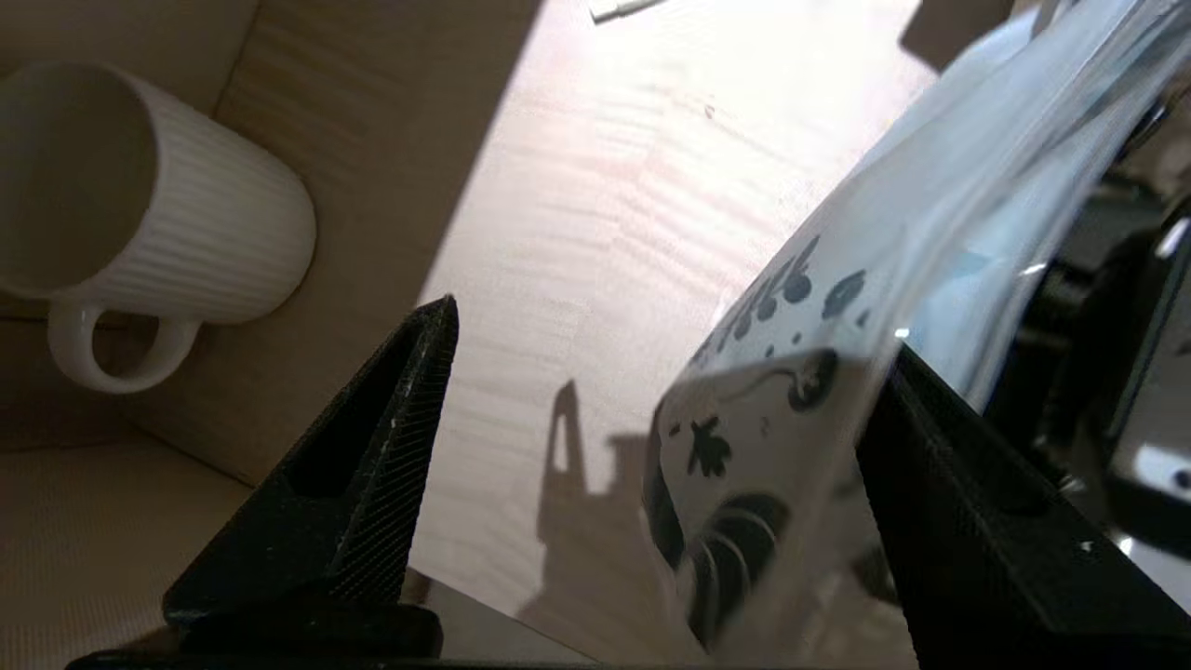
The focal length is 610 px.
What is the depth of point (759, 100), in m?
0.274
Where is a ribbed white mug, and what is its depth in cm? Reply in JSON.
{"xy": [159, 212], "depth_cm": 21.2}
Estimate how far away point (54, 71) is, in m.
0.222
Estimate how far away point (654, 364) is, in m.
0.273
